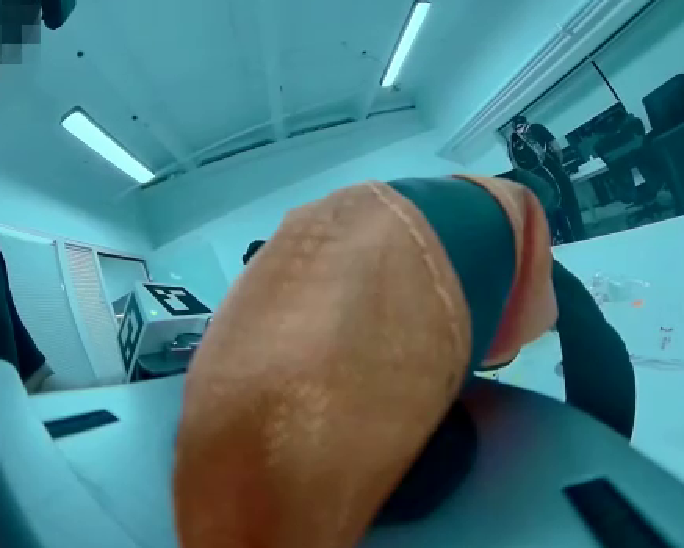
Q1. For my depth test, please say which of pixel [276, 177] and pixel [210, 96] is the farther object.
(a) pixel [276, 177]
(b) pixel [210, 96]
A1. a

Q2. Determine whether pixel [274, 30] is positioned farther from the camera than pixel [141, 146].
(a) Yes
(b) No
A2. b

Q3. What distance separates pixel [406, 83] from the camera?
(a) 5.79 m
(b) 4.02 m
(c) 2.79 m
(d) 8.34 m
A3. c

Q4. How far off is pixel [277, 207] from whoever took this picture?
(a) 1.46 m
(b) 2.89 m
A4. b

